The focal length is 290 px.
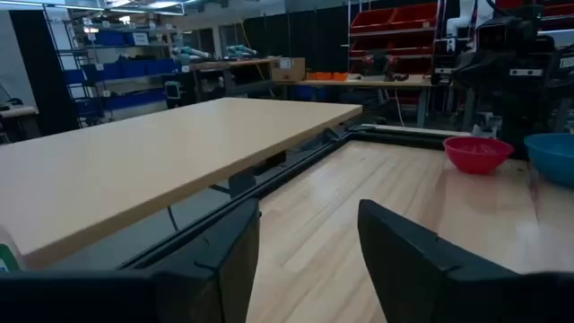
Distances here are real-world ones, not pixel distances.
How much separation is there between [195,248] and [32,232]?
1.504 ft

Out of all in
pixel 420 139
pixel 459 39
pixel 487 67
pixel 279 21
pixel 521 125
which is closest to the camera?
pixel 487 67

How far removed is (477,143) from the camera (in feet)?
1.934

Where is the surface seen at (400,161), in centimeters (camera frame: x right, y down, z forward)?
(24.9, -0.7, 64.7)

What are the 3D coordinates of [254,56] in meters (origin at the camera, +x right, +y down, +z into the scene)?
(-0.453, -1.408, 3.805)

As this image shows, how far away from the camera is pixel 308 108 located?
3.534ft

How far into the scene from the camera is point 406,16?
3977 millimetres

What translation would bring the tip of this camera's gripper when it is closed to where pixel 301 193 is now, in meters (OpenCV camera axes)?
(0.013, 0.033, 0.419)

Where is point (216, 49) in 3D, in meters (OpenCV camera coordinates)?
(-1.249, -1.982, 5.014)

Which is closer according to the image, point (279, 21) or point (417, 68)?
point (417, 68)

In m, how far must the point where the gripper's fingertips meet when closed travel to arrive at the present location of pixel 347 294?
0.235

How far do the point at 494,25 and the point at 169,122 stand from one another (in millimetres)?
923

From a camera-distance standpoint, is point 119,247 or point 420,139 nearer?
point 119,247

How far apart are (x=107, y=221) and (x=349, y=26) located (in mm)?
4664

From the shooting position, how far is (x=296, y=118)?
92.7cm

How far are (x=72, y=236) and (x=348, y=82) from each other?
9.076 feet

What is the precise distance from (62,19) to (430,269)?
5063 millimetres

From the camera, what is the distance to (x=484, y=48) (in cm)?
50.9

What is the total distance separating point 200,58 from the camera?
376.8 cm

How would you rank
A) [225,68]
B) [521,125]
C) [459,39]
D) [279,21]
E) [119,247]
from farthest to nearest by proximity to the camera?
[279,21] > [225,68] > [459,39] > [521,125] > [119,247]

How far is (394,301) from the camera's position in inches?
3.14

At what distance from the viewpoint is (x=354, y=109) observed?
3.346 feet

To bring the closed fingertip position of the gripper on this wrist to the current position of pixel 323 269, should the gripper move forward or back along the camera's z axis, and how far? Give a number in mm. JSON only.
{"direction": "forward", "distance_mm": 234}

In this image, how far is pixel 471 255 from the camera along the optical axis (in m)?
0.066

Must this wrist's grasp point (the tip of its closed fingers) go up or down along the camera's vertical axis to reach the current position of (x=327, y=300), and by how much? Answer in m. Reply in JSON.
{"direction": "down", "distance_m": 0.122}

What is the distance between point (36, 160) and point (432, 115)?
3.960 metres

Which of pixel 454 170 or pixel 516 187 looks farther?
pixel 454 170
